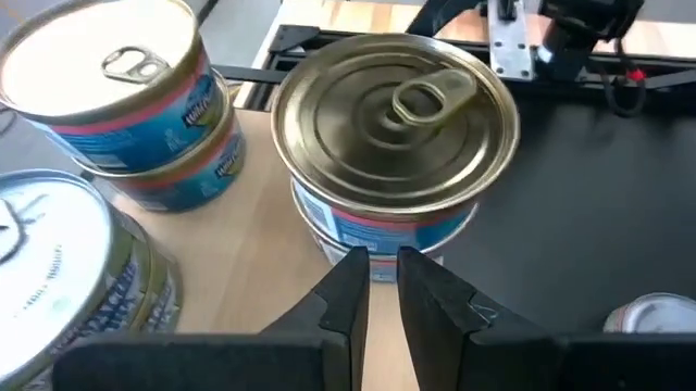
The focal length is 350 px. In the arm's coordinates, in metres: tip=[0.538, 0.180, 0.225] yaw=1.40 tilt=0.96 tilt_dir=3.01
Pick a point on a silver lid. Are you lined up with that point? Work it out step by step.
Silver lid: pixel (51, 272)
Going straight down, the gripper lands at: (381, 324)
Error right in the image ≈ -0.117 m
Error up in the image ≈ 0.002 m
Image right, in the arm's axes = (cos(yaw), sin(yaw)) = (cos(1.40), sin(1.40)) = (0.170, 0.985)
Image up, in the arm's axes = (-sin(yaw), cos(yaw)) = (-0.985, 0.170)
Move = error right * image right + error up * image up = -0.117 * (0.170, 0.985) + 0.002 * (-0.985, 0.170) = (-0.022, -0.115) m
Target = tip + move = (0.538, 0.180) + (-0.022, -0.115) = (0.516, 0.065) m
Length of the move = sqrt((-0.022)^2 + (-0.115)^2) = 0.117 m
Lined up (within 0.02 m)? 0.117 >= 0.02, so no
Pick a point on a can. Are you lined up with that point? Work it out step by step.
Can: pixel (120, 96)
Going straight down, the gripper lands at: (381, 324)
Error right in the image ≈ -0.102 m
Error up in the image ≈ 0.067 m
Image right, in the arm's axes = (cos(yaw), sin(yaw)) = (cos(1.40), sin(1.40)) = (0.170, 0.985)
Image up, in the arm's axes = (-sin(yaw), cos(yaw)) = (-0.985, 0.170)
Move = error right * image right + error up * image up = -0.102 * (0.170, 0.985) + 0.067 * (-0.985, 0.170) = (-0.083, -0.089) m
Target = tip + move = (0.538, 0.180) + (-0.083, -0.089) = (0.455, 0.091) m
Length of the move = sqrt((-0.083)^2 + (-0.089)^2) = 0.122 m
Lined up (within 0.02 m)? 0.122 >= 0.02, so no
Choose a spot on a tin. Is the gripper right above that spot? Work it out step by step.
Tin: pixel (177, 186)
Going straight down, the gripper lands at: (381, 324)
Error right in the image ≈ -0.102 m
Error up in the image ≈ 0.062 m
Image right, in the arm's axes = (cos(yaw), sin(yaw)) = (cos(1.40), sin(1.40)) = (0.170, 0.985)
Image up, in the arm's axes = (-sin(yaw), cos(yaw)) = (-0.985, 0.170)
Move = error right * image right + error up * image up = -0.102 * (0.170, 0.985) + 0.062 * (-0.985, 0.170) = (-0.078, -0.090) m
Target = tip + move = (0.538, 0.180) + (-0.078, -0.090) = (0.460, 0.090) m
Length of the move = sqrt((-0.078)^2 + (-0.090)^2) = 0.119 m
Lined up (within 0.02 m)? 0.119 >= 0.02, so no
